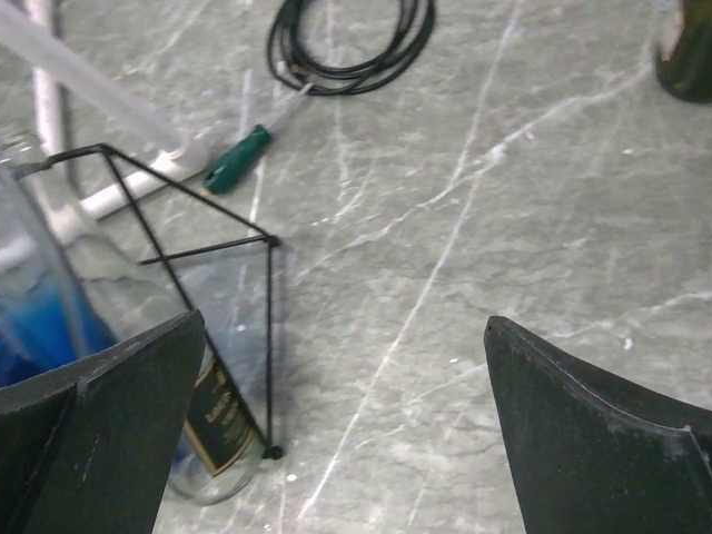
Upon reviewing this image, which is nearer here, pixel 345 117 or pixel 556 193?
pixel 556 193

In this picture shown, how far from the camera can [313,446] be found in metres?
0.413

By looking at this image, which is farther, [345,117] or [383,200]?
[345,117]

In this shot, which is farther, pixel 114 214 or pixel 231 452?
pixel 114 214

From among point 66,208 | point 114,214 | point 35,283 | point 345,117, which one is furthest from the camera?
point 114,214

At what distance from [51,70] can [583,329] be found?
0.441 metres

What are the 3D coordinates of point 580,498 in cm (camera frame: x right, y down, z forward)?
(4.0, 4.1, 8.4)

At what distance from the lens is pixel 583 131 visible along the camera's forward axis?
0.398 metres

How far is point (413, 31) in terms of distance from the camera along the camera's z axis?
0.472m

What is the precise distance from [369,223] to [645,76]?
0.260 metres

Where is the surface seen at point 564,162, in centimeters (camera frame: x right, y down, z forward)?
(17.3, -8.6, 39.7)

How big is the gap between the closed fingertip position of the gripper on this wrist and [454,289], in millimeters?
269

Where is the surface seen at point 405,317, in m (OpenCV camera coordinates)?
(0.042, 0.043, 0.412)

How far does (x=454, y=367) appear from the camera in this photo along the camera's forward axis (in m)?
0.390

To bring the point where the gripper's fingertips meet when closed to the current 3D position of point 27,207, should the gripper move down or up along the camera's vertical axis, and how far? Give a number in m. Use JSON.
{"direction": "up", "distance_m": 0.053}

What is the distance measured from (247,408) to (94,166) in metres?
0.380

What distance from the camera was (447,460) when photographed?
1.233ft

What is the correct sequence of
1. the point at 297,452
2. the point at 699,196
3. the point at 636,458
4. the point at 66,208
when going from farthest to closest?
the point at 297,452 → the point at 699,196 → the point at 66,208 → the point at 636,458

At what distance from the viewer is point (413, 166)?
44.1 cm

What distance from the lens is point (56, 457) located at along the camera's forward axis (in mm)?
79

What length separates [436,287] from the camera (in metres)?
0.409

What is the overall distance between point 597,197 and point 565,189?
25mm

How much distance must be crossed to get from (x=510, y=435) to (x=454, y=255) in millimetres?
293

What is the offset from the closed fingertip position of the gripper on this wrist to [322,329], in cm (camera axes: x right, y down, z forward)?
(-2.6, 3.8, 28.5)

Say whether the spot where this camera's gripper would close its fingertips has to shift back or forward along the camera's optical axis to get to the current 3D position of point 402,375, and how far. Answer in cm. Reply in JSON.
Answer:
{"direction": "forward", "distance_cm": 25.3}

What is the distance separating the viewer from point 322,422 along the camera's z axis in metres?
0.416

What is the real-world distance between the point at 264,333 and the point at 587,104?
347mm
